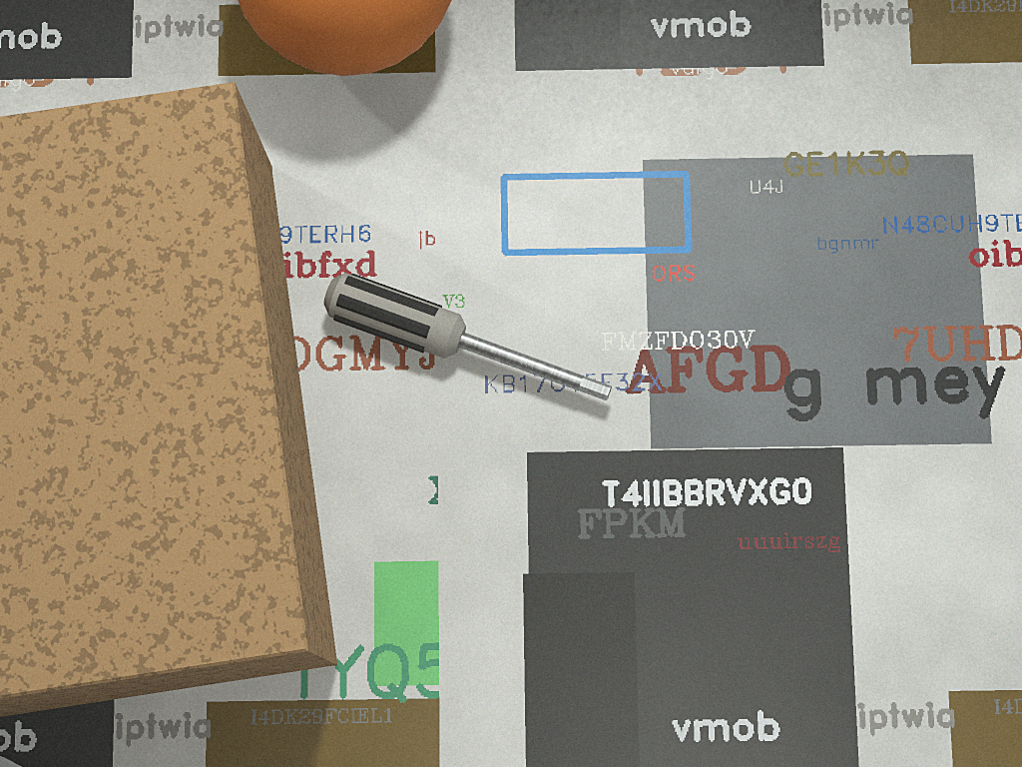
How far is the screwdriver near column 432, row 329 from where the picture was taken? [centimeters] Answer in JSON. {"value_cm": 60.8}
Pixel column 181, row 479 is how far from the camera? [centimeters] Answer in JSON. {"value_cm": 53.3}
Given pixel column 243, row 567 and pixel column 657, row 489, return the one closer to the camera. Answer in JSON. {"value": "pixel column 243, row 567"}
